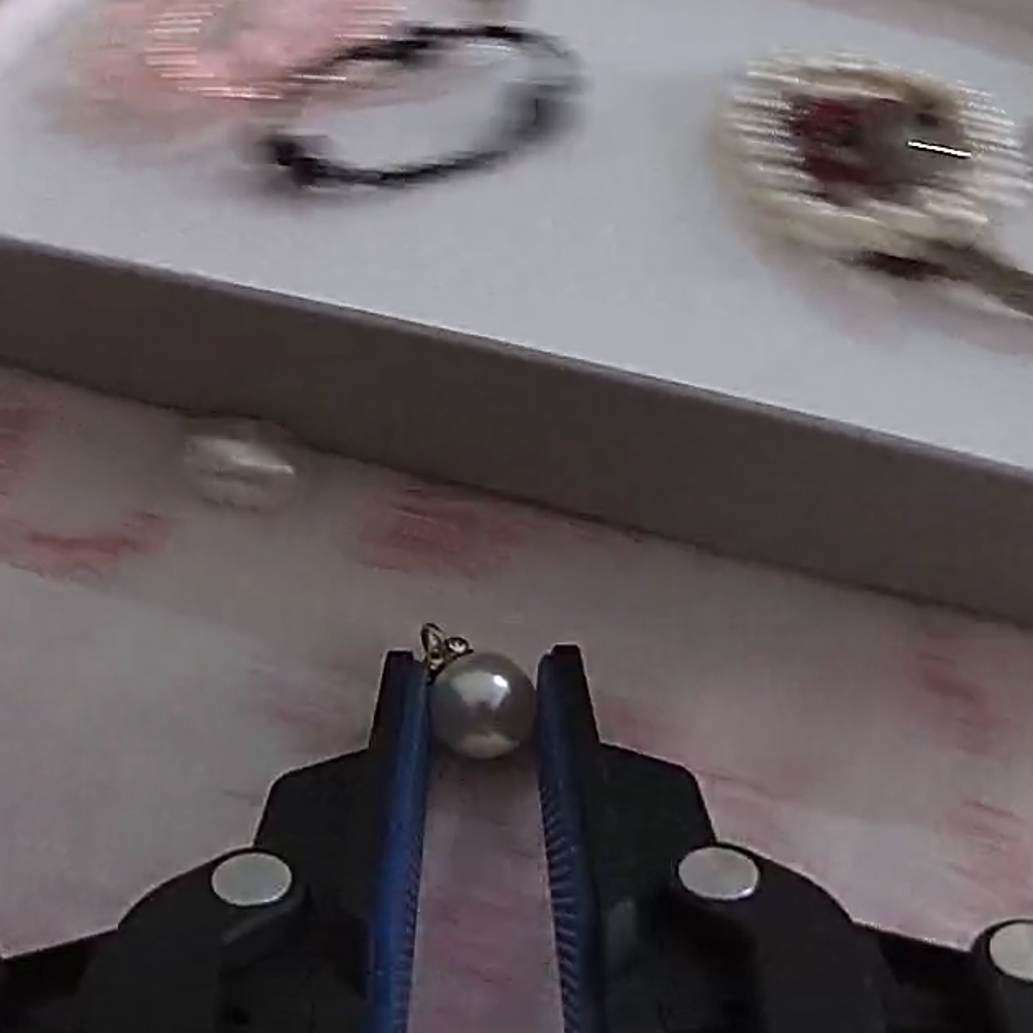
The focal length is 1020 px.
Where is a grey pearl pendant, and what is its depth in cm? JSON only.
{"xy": [482, 705], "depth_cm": 11.7}
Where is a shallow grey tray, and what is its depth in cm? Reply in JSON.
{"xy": [618, 440], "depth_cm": 12.2}
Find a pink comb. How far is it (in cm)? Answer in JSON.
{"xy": [241, 22], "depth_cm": 21.0}
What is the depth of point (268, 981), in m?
0.069
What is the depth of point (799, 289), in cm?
17.4
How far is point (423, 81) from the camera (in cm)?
21.4
